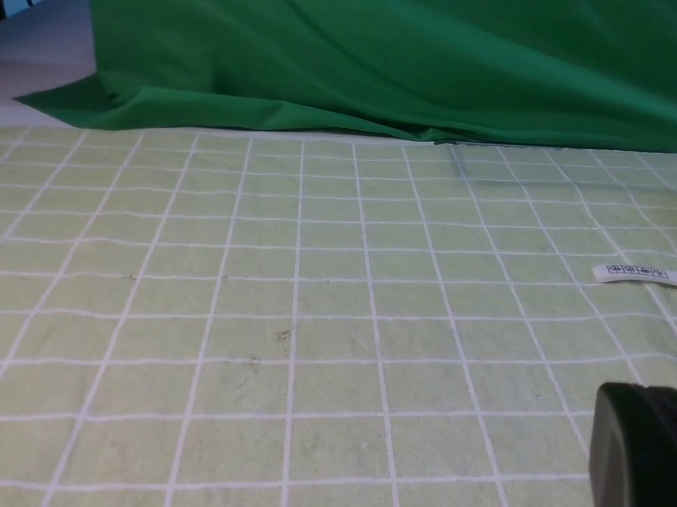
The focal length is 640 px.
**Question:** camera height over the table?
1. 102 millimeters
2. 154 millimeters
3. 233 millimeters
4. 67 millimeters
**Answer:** 3. 233 millimeters

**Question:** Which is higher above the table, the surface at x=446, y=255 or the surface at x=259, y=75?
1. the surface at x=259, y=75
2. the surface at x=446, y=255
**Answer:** 1. the surface at x=259, y=75

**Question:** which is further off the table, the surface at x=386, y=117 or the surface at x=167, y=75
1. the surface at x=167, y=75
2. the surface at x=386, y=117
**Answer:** 1. the surface at x=167, y=75

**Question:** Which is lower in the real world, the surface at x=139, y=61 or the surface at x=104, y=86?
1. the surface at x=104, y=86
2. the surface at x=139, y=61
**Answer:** 1. the surface at x=104, y=86

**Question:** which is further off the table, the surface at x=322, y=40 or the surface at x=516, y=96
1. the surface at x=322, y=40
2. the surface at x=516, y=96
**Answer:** 1. the surface at x=322, y=40

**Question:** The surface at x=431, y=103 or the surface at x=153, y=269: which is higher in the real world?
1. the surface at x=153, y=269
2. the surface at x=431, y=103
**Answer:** 2. the surface at x=431, y=103

